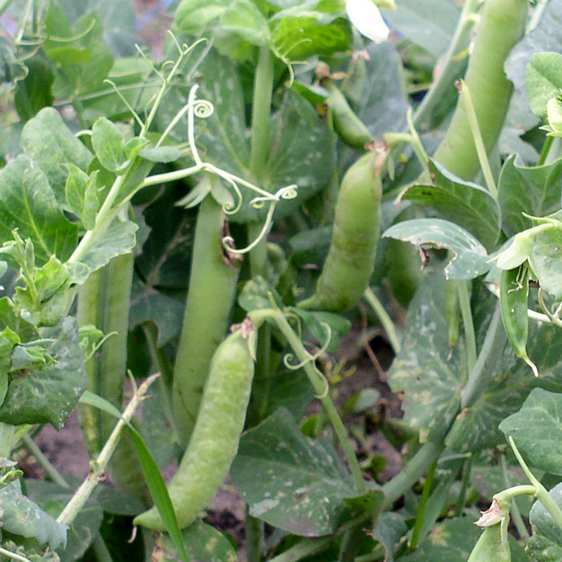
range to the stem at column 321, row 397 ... 39.3 cm
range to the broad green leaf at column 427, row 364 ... 40.1 cm
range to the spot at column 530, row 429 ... 32.7 cm
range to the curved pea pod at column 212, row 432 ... 36.9 cm
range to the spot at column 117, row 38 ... 50.8 cm
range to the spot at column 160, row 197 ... 44.0 cm
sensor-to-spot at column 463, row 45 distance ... 43.6 cm
